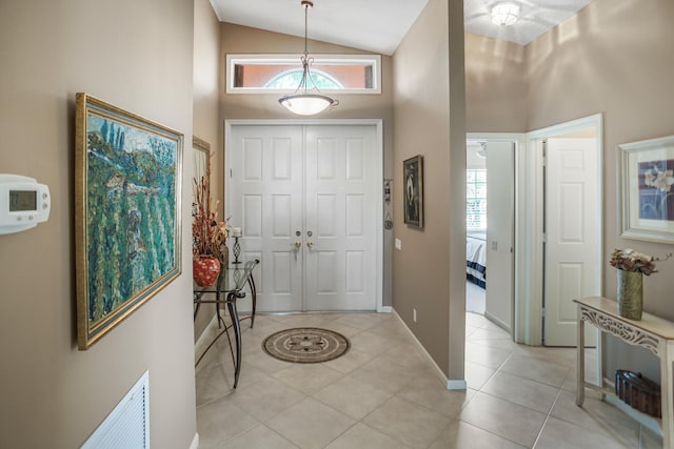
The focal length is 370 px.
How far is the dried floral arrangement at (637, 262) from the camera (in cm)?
217.4
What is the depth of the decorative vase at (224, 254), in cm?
401.6
